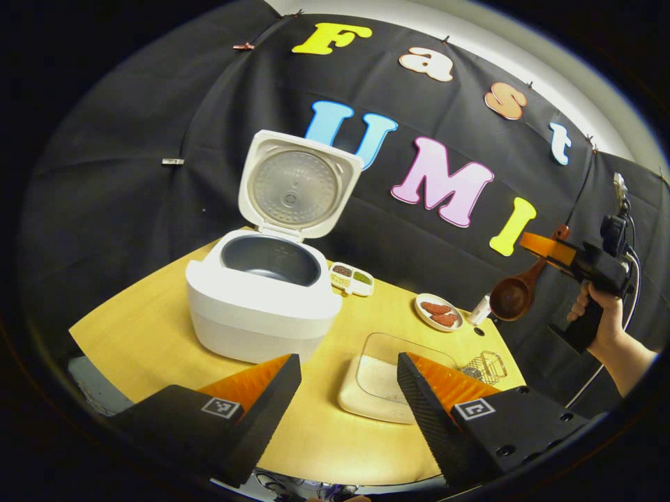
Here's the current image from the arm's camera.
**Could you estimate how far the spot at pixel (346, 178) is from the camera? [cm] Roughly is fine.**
45 cm.

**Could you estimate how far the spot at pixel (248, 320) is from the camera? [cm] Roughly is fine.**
25 cm.

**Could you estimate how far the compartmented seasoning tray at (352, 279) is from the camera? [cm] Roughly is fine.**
75 cm.

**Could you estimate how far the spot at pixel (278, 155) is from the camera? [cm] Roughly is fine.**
41 cm.

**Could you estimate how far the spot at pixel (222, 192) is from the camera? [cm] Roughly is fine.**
85 cm.

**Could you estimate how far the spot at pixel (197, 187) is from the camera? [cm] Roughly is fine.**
81 cm.

